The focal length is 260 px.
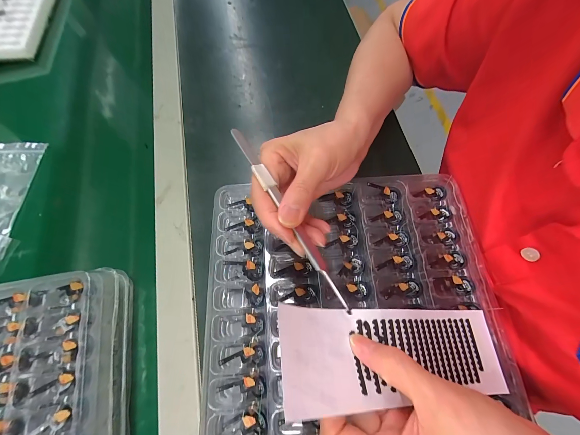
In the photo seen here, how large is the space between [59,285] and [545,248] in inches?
16.07

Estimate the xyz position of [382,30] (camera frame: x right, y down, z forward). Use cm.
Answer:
(11.6, -23.5, 32.4)

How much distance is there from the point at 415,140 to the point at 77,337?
2.383 ft

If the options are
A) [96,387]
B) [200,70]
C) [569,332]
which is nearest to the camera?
[569,332]

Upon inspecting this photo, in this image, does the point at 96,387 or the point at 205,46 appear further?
the point at 205,46

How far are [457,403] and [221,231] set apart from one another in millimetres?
214

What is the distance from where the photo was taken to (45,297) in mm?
229

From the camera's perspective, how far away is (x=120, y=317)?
10.00 inches

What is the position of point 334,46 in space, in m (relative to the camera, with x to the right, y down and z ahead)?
(0.070, -0.266, 0.403)

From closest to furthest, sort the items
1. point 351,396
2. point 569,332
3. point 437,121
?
point 351,396 < point 569,332 < point 437,121

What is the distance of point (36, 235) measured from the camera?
0.32 m

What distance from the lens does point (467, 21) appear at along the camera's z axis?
0.23m

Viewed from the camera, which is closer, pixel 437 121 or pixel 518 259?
pixel 518 259

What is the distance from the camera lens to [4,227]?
32.6cm

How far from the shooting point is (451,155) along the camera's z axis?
11.67 inches

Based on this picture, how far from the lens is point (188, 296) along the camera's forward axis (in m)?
0.28

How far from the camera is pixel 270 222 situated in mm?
179

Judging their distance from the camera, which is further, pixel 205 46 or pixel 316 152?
pixel 205 46

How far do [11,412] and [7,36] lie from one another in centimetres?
42.1

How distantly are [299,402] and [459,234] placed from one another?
22.2 cm

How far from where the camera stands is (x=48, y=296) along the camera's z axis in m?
0.23

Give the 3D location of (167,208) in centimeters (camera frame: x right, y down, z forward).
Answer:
(-15.3, -1.1, 32.4)

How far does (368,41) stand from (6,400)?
49.3 centimetres
